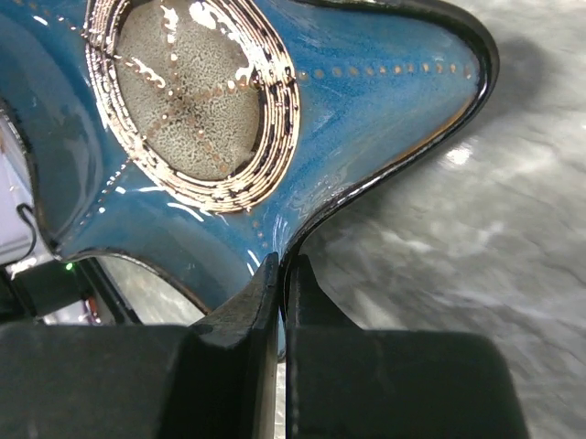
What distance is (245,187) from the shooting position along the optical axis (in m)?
0.155

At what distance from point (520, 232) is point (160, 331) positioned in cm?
10.0

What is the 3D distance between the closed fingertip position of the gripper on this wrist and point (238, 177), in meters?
0.042

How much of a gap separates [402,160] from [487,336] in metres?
0.065

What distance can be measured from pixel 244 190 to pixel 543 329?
11.8 centimetres

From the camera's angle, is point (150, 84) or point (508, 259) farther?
point (150, 84)

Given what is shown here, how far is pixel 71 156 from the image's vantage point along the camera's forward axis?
0.182 m

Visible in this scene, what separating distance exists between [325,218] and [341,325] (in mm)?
47

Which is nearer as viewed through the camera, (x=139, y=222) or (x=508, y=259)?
(x=508, y=259)

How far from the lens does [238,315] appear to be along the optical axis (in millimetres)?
83

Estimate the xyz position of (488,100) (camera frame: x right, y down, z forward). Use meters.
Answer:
(0.050, -0.031, 0.094)

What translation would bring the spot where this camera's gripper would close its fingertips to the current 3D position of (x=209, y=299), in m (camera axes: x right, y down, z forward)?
(-0.037, 0.020, 0.020)

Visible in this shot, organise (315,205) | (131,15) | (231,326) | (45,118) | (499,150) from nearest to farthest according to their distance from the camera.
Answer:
1. (231,326)
2. (499,150)
3. (315,205)
4. (131,15)
5. (45,118)

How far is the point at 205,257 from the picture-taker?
0.572ft

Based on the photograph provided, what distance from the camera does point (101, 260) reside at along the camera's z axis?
41.0 cm

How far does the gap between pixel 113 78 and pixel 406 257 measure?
15.5cm

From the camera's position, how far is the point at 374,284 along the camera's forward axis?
0.143 metres

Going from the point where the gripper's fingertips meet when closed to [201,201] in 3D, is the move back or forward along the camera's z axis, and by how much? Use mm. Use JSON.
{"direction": "forward", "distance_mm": 23}

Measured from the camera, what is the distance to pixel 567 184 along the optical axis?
8.9 cm

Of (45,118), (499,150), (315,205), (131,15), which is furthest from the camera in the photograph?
(45,118)

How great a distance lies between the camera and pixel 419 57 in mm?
101

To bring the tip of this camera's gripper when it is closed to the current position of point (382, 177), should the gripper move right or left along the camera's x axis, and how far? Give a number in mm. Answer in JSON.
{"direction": "right", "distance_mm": 31}

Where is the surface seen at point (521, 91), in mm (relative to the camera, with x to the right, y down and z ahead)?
(55, -32, 89)

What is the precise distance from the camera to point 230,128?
0.148 meters

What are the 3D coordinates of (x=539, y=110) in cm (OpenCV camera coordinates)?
(5.9, -2.6, 8.8)

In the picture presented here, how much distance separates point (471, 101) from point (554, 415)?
10.0 centimetres

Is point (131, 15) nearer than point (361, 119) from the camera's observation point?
No
